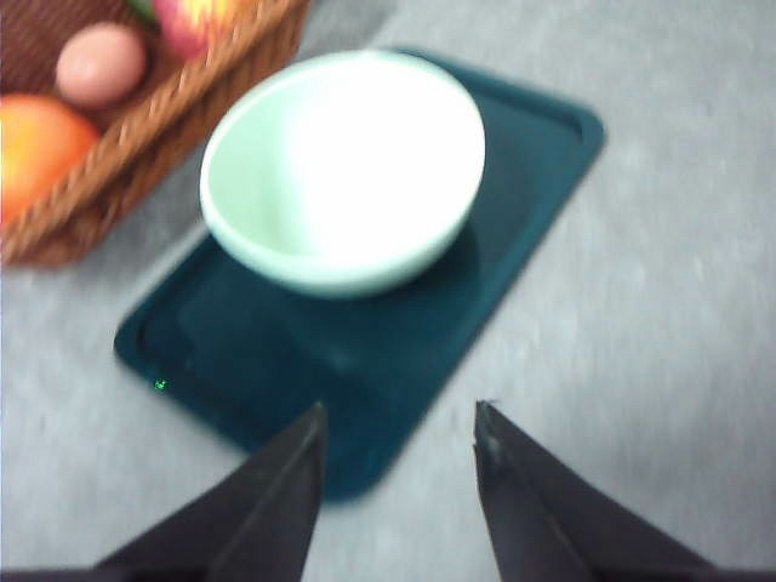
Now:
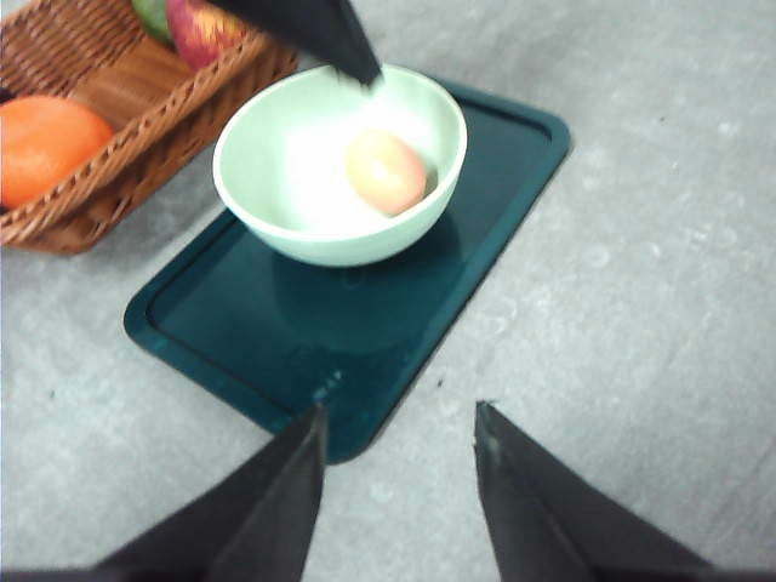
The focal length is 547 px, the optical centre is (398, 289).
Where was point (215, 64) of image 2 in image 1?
[202, 61]
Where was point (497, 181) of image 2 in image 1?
[520, 182]
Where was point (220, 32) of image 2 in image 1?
[208, 19]
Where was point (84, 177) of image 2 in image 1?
[62, 195]
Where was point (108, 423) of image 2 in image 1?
[99, 457]
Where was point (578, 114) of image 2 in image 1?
[612, 101]
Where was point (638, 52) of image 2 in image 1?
[681, 27]
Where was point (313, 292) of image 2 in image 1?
[316, 313]
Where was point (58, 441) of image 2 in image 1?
[48, 478]
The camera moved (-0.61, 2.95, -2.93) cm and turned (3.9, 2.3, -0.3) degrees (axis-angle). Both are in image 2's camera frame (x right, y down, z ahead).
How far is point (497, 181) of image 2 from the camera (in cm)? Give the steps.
Same point in image 1: (520, 182)
Lens distortion: small
Corrected for the turn = (520, 182) rotated by (-3.9, -2.3, 0.3) degrees = (496, 221)
Parallax in y = 221 - 181 = 40 px
Pixels from centre = 221 - 289 = -68 px
Depth = (focal length * move down - pixels from centre * move ahead) / parallax = (547 * 2.95 - (-68) * (-2.93)) / 40 = (1613.65 - 199.24) / 40 = 1414.41 / 40 = 35.4 cm
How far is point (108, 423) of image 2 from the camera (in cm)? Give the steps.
Same point in image 1: (99, 457)
Lens distortion: small
Corrected for the turn = (99, 457) rotated by (-3.9, -2.3, 0.3) degrees = (61, 502)
Parallax in y = 502 - 423 = 79 px
Pixels from centre = 502 - 289 = 213 px
Depth = (focal length * move down - pixels from centre * move ahead) / parallax = (547 * 2.95 - 213 * (-2.93)) / 79 = (1613.65 - (-624.09)) / 79 = 2237.74 / 79 = 28.3 cm
